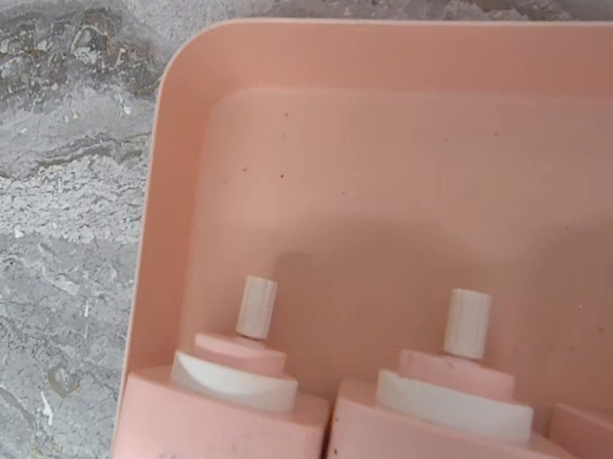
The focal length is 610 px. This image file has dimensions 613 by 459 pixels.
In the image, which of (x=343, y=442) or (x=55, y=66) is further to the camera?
(x=55, y=66)

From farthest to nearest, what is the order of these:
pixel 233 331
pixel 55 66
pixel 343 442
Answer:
pixel 55 66 → pixel 233 331 → pixel 343 442

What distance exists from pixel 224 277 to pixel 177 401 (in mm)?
85

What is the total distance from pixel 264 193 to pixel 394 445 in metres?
0.113

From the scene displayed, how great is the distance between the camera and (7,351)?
237mm

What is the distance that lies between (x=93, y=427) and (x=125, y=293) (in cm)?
5.1

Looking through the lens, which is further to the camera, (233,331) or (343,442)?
(233,331)

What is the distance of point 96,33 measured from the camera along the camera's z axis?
0.253m

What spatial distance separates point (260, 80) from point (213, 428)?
133 millimetres

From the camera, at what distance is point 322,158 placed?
0.782ft

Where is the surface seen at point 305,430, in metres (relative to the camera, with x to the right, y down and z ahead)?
(-0.002, 0.046, 0.153)

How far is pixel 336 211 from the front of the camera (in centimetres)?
23.5

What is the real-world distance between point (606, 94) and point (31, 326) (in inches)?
8.97

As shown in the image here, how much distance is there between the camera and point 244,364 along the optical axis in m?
0.161

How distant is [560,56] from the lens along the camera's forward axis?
214mm

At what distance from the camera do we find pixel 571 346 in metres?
0.226

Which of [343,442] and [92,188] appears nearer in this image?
[343,442]

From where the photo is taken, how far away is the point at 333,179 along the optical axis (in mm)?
237

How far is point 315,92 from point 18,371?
16.2 cm

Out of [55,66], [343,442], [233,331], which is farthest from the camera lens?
[55,66]

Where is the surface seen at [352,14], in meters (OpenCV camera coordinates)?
(0.015, -0.079, 0.248)

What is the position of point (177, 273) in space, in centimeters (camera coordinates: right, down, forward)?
(-5.0, 1.6, 22.5)

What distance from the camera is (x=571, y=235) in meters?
0.231
